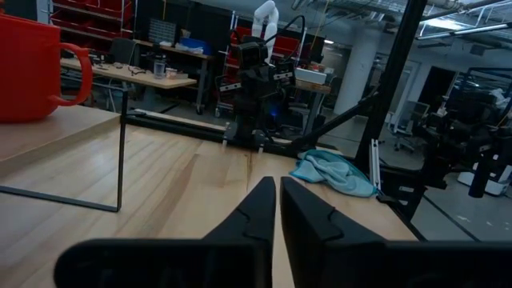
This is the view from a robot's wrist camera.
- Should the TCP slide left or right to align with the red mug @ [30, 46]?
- left
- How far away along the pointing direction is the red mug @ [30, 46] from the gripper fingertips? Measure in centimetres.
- 14.4 centimetres
